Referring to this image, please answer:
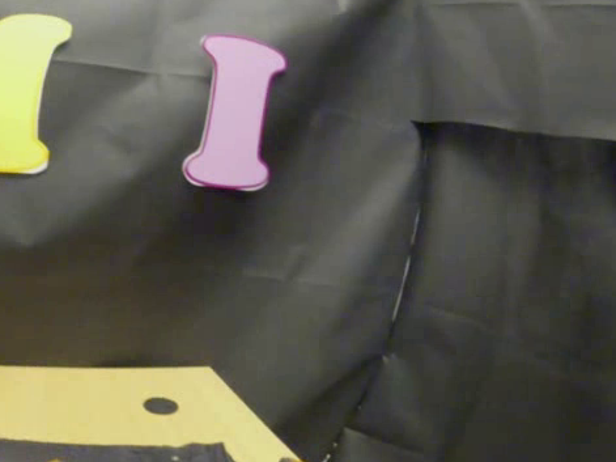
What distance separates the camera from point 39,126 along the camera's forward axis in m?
0.517

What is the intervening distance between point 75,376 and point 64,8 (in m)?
0.709

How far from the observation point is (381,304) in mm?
925

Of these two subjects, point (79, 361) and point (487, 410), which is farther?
point (487, 410)

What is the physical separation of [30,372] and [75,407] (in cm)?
14.0

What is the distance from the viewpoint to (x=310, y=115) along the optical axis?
2.611 ft

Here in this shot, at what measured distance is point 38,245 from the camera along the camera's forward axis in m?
0.519

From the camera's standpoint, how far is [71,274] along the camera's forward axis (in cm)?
56.1

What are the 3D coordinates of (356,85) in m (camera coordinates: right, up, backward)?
(0.122, 0.351, -0.855)

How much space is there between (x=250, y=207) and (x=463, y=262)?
1.554ft

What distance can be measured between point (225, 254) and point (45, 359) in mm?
376

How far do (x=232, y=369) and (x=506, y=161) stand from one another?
2.504 ft

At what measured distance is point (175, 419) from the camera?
0.509 meters

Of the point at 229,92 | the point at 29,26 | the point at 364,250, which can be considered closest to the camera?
the point at 29,26

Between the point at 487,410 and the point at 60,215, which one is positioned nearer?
the point at 60,215

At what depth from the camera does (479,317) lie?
823 millimetres

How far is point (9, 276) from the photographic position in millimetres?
502

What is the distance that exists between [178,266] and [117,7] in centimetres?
53.3

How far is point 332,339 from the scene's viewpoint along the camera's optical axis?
2.839ft

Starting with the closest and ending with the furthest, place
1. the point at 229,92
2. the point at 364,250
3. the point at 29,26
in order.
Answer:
the point at 29,26 < the point at 229,92 < the point at 364,250

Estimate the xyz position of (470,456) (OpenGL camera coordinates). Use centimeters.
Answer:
(39.9, -51.0, -74.9)

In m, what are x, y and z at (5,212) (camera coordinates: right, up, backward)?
(-0.419, 0.046, -0.482)

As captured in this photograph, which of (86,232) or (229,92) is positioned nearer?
(86,232)
